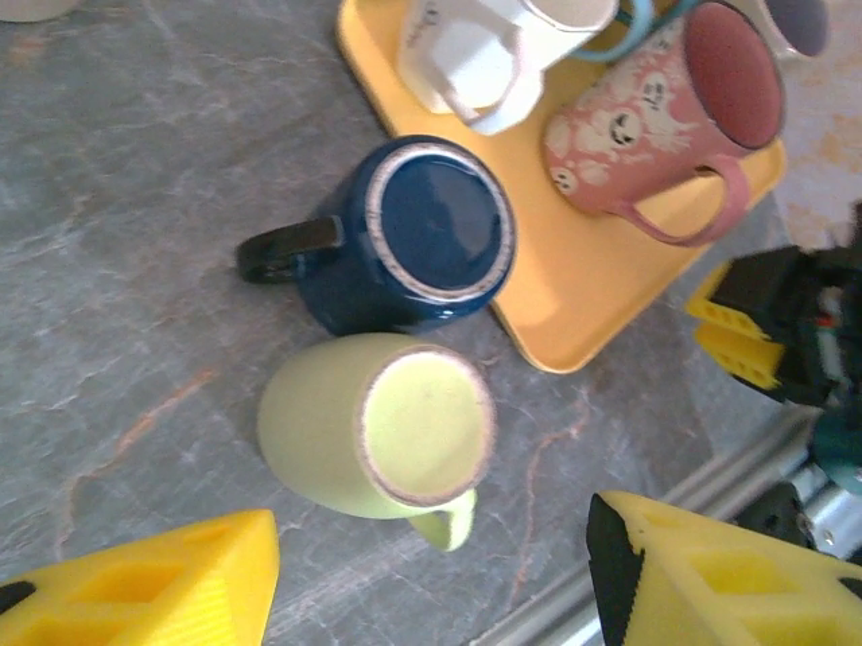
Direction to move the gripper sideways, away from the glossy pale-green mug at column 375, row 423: right.
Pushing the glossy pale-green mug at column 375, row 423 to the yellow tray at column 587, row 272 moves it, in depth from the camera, farther
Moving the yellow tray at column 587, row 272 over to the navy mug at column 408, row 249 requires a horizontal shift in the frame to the left.
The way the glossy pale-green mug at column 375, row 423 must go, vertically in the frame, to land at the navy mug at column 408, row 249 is up.
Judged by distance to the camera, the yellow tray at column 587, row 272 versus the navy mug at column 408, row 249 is farther.
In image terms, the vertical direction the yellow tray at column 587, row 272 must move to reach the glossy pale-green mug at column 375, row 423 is down.
